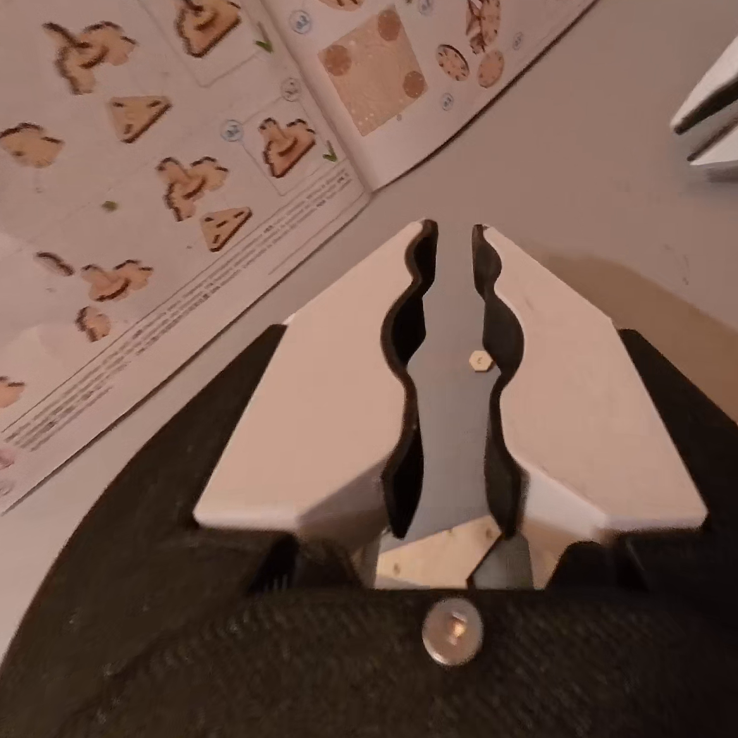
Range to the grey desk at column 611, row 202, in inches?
The distance from the camera to the grey desk at column 611, row 202 is 7.8 inches.
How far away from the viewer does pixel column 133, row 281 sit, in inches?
The distance between the lens and pixel column 133, row 281 is 7.5 inches.
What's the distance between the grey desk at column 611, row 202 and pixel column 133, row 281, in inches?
The estimated distance from pixel column 133, row 281 to the grey desk at column 611, row 202 is 7.4 inches.
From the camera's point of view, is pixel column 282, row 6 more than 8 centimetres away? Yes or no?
Yes.
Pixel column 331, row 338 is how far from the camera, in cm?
Looking through the camera, pixel column 331, row 338 is about 9.7 centimetres away.
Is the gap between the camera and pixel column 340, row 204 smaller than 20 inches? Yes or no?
Yes.
